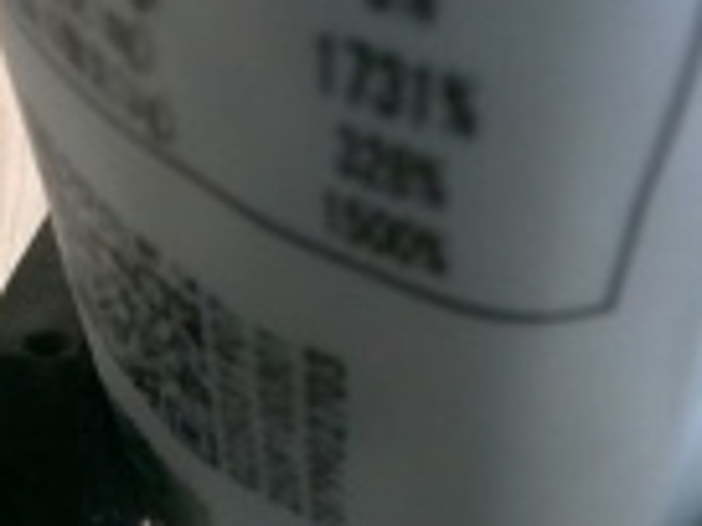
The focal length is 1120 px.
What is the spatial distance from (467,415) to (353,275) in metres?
0.011

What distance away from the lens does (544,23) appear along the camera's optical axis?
42 mm

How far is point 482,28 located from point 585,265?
1.3cm

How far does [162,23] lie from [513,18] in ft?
0.050

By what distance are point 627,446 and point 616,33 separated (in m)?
0.027

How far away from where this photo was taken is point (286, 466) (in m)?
0.068

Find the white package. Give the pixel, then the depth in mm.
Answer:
(420, 85), 45 mm

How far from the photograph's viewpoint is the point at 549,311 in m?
0.053

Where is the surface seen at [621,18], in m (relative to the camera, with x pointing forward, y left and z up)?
(0.041, -0.010, 0.009)

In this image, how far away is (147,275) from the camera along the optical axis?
62 mm

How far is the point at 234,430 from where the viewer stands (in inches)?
2.67

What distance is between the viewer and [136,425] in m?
0.078

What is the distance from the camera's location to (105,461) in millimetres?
83

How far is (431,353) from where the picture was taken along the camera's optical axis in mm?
56

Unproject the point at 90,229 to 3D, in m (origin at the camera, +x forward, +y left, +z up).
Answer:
(0.064, 0.015, 0.002)
